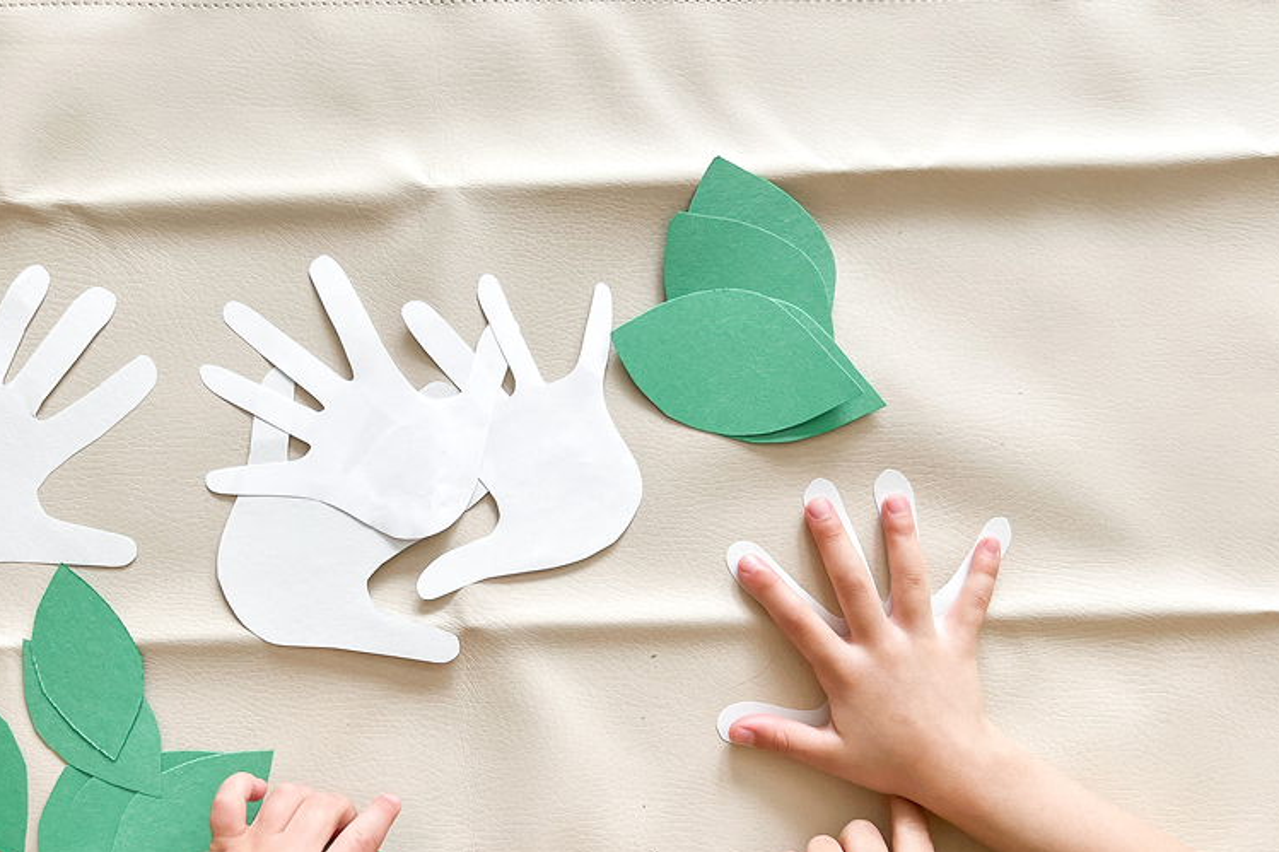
**From the camera, how far is the green paper leaf cutout at (731, 364)?**
25.0 inches from the camera.

**Distance of the spot at pixel (1062, 147) from the lens?**
Somewhere near 25.3 inches.

**Determine whether the spot at pixel (1158, 289) is located at a distance greater than 52 inches from the camera. Answer yes or no.**
no

